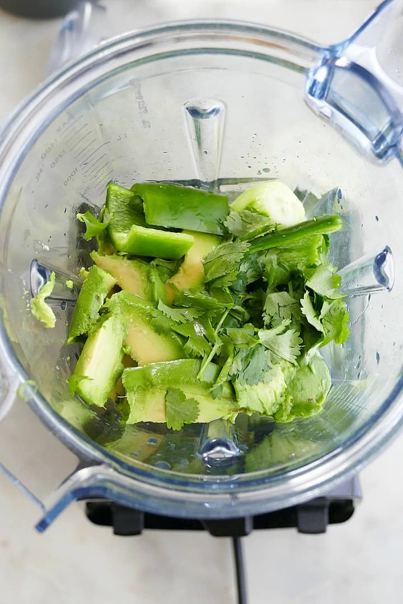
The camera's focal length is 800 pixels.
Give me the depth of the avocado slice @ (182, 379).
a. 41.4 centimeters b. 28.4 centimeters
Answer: a
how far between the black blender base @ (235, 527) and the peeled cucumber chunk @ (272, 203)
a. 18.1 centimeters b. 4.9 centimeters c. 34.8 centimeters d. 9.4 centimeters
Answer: a
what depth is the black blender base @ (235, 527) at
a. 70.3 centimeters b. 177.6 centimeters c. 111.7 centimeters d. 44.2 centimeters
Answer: d
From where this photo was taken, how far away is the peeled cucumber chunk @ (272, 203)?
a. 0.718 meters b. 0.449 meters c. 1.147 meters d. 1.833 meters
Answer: b
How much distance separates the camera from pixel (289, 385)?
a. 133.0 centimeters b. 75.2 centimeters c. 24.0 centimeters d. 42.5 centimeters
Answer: d
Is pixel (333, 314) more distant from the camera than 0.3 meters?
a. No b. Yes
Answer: b
